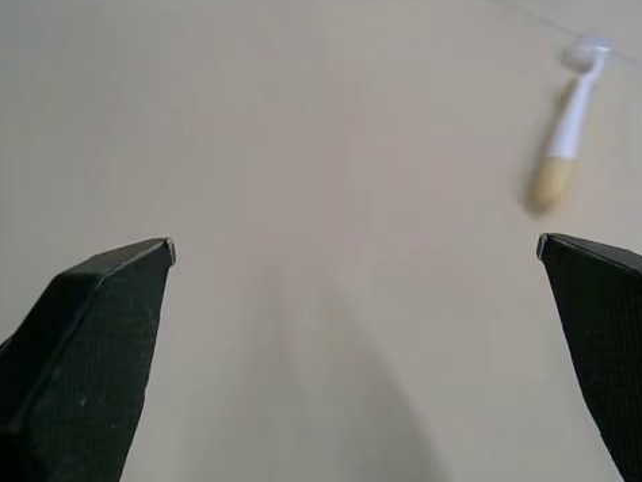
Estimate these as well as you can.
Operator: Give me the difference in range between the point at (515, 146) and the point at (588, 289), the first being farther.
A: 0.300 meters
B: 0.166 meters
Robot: B
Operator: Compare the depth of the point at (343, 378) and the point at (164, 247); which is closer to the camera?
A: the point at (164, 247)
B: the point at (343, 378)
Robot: A
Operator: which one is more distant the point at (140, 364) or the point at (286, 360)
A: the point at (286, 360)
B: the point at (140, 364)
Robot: A
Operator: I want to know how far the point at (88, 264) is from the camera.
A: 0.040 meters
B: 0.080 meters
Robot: B
